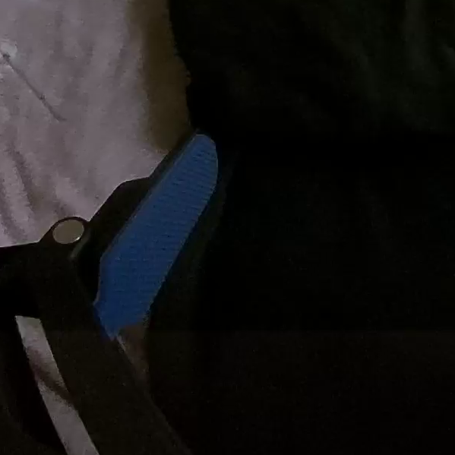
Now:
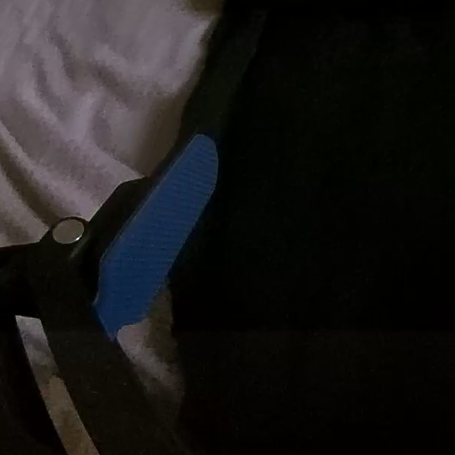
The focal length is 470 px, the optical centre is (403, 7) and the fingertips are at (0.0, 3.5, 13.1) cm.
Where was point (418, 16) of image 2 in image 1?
[390, 182]
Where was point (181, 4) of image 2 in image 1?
[143, 142]
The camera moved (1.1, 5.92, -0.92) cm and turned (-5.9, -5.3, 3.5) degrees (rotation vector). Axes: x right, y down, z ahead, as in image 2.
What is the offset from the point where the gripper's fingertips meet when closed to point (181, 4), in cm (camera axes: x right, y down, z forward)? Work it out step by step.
In image 1: (143, 142)
Lens distortion: too large to triangulate
Estimated depth ~ 25.2 cm
Right of the camera ~ -12.9 cm
Down from the camera ~ -0.1 cm
Offset = (right, down, depth) - fingertips = (-12.9, -0.1, 25.2) - (0.0, 3.5, 13.1) = (-12.9, -3.6, 12.1) cm
Would the fingertips close on that exact spot? no
